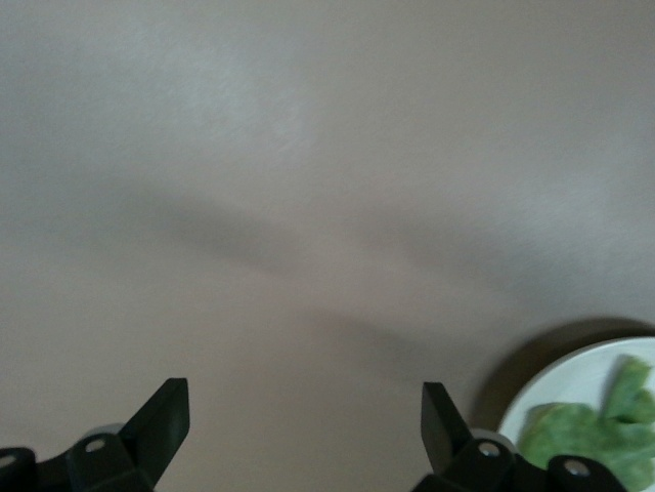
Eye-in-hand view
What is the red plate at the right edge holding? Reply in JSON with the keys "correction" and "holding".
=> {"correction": "The plate is white, not red.", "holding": "something green and leafy"}
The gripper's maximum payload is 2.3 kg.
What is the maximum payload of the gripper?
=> 2.3 kg
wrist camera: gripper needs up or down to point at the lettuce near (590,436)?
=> down
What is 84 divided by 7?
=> 12
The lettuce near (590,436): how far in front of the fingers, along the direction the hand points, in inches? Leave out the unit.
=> 4.8
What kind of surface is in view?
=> A plain, smooth greyish surface
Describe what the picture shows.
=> Two black gripper fingers reach in from the bottom over a plain pale surface, with a white plate holding a green leafy item in the lower right corner.
